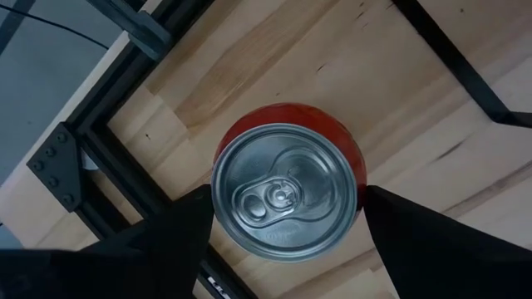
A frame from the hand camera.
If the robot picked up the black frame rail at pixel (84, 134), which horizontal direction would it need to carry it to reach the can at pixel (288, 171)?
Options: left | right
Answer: right
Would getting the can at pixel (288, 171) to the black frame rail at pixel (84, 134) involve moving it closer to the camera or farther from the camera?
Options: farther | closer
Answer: farther
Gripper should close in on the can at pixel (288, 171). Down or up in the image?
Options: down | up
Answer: up
